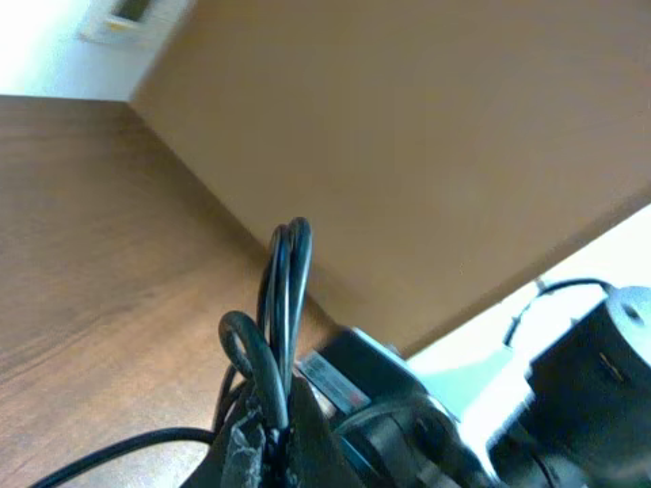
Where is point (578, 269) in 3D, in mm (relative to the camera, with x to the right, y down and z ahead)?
(464, 46, 852)

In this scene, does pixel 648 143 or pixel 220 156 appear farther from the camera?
pixel 220 156

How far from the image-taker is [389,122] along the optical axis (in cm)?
85.2

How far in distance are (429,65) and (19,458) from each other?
2.692 ft

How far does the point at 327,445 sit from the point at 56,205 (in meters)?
0.667

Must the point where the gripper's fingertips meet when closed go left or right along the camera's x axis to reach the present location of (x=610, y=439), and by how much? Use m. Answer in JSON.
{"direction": "right", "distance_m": 0.114}

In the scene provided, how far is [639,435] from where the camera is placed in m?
0.164

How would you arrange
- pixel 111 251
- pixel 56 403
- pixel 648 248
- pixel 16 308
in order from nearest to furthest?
pixel 56 403
pixel 16 308
pixel 111 251
pixel 648 248

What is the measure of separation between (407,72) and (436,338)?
52.7cm

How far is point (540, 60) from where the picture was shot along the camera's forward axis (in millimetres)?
771

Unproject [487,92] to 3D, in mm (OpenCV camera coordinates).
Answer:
(283, -266, 801)

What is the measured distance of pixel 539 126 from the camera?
795 millimetres

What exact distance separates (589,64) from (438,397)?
31.97 inches

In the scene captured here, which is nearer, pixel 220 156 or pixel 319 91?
pixel 319 91

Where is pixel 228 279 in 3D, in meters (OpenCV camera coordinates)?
(-0.177, 0.065, 0.789)

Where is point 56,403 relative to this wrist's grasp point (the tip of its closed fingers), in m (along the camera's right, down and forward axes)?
(-0.264, 0.128, 0.327)

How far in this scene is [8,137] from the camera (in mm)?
618

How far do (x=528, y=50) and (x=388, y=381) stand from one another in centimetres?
80.3

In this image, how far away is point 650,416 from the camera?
6.23 inches

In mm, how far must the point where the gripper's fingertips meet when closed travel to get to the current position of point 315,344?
779

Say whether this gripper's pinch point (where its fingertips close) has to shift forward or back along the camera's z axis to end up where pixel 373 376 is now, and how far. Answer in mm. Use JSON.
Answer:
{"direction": "forward", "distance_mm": 43}

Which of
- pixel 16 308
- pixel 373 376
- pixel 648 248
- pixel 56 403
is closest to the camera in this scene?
pixel 373 376

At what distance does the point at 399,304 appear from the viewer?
93.5cm

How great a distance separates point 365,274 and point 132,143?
0.551m

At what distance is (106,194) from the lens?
699mm

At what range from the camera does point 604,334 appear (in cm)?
16.6

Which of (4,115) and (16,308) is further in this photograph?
(4,115)
